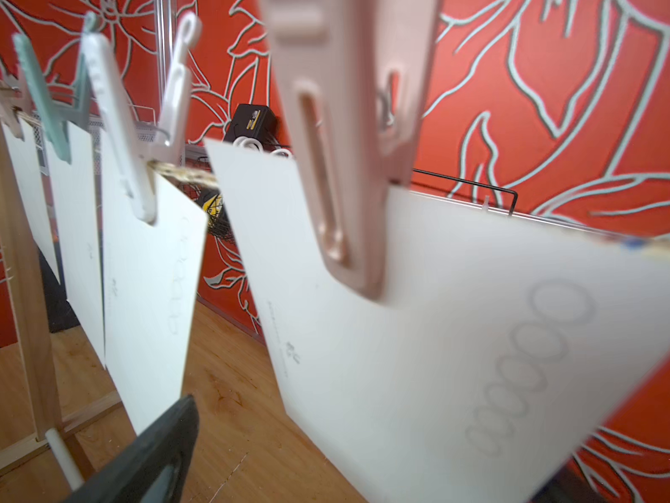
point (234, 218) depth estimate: 10.5 cm.
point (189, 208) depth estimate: 9.4 cm.
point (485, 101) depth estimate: 37.7 cm.
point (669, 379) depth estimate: 34.1 cm.
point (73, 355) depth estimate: 58.5 cm.
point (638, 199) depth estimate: 31.9 cm.
